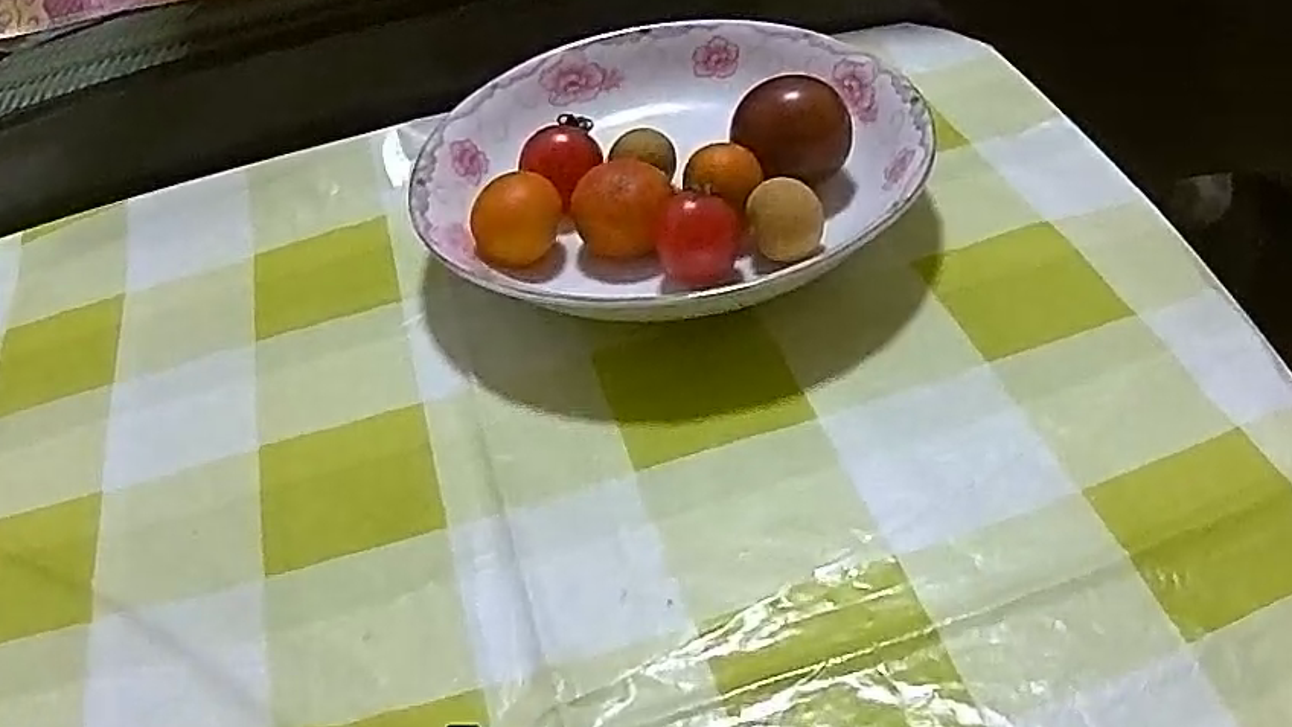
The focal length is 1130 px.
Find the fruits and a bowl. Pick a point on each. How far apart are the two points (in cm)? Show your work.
Fruits: pixel (648, 185), depth ≈ 36.3 cm
Bowl: pixel (462, 238), depth ≈ 37.7 cm
Gap in the image plane ≈ 6.5 cm
Depth gap = 37.7 − 36.3 = 1.4 cm
Straight-line distance = √(gap in the image plane² + depth gap²) = √(6.5² + 1.4²) = 6.6 cm
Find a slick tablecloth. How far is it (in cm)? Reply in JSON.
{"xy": [998, 474], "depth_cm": 29.9}
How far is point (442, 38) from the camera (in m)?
0.450
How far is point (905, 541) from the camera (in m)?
0.289
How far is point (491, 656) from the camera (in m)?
0.284
